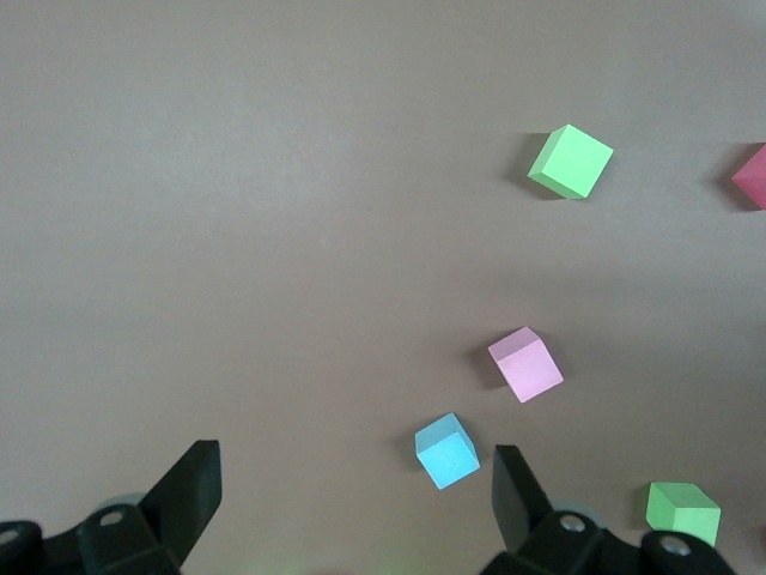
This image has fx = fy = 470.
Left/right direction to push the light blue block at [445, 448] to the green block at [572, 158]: right.
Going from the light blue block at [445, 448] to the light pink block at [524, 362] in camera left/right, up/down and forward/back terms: 9 centimeters right, 11 centimeters up and 2 centimeters back.
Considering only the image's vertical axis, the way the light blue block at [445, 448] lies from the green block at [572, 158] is down.
